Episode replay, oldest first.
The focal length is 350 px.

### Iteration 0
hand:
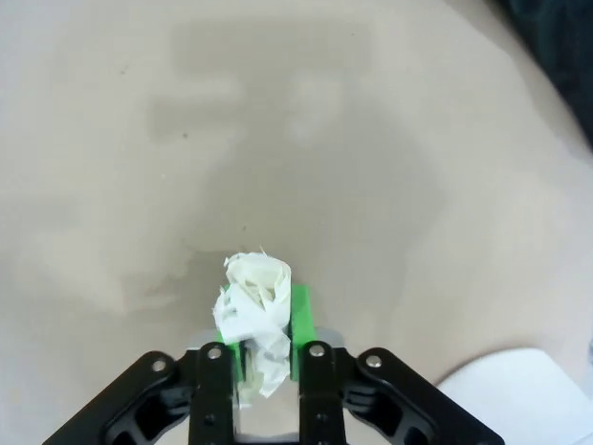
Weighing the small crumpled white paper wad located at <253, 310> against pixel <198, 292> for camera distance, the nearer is the small crumpled white paper wad located at <253, 310>.
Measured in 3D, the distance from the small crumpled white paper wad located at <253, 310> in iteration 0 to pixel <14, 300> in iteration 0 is 14.6 cm.

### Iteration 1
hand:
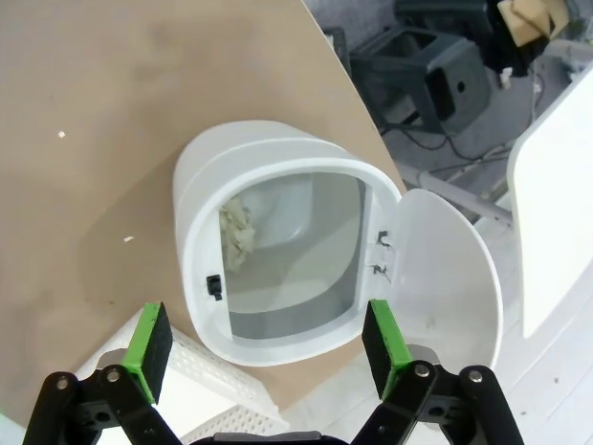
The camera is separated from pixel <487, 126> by 158.0 cm.

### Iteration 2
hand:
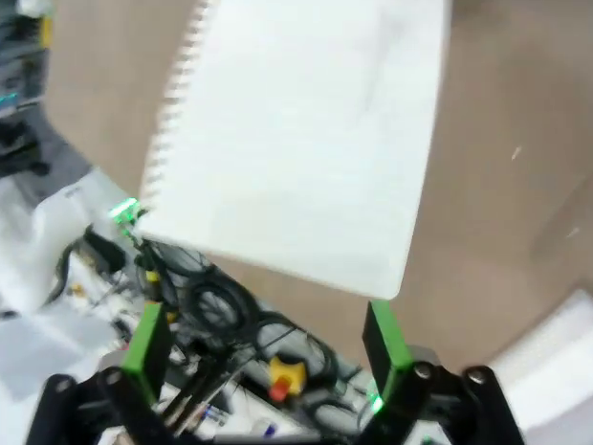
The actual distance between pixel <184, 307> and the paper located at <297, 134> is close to 79.4 cm.
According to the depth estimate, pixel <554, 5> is 20.1 cm from the camera.
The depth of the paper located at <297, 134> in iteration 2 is 16.0 cm.
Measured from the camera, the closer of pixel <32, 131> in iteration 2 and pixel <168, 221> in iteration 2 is pixel <168, 221> in iteration 2.
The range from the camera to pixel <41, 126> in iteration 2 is 206.4 cm.
